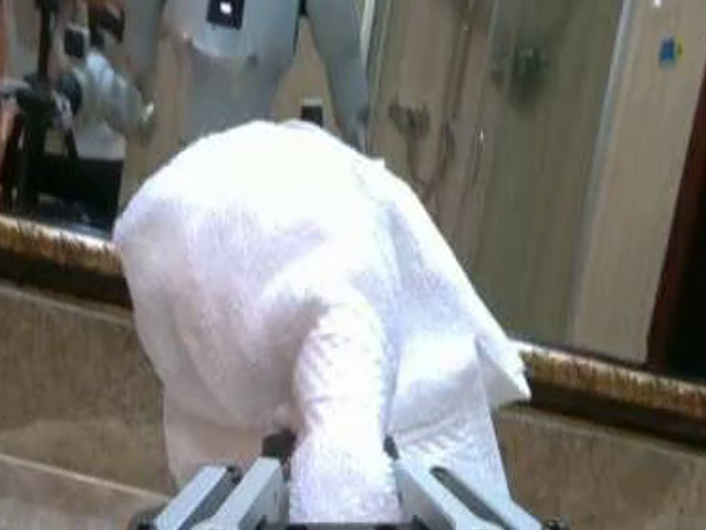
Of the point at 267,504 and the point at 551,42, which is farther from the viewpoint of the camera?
the point at 551,42

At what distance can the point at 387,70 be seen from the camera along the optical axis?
2848mm

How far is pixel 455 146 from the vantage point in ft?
9.41

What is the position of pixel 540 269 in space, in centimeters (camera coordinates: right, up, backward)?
(75.6, -1.1, -259.1)

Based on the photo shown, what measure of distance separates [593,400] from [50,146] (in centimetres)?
132.1

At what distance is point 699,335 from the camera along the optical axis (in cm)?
174.1

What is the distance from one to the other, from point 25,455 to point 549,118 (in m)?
2.53

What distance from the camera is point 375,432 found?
171 millimetres

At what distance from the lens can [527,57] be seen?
2.84 metres

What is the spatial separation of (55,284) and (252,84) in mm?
748

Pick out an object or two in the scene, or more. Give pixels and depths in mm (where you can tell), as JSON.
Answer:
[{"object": "towel", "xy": [300, 288], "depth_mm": 191}, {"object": "mirror", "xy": [574, 74]}]

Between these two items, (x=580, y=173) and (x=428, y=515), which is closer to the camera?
(x=428, y=515)

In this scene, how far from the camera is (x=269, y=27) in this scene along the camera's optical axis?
1.22 meters

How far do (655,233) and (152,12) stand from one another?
1.50 metres

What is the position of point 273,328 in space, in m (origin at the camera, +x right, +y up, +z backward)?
(-0.025, -0.015, -0.192)

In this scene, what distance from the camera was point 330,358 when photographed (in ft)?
0.59

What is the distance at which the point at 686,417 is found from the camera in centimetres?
58.0

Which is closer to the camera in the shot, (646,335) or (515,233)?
(646,335)
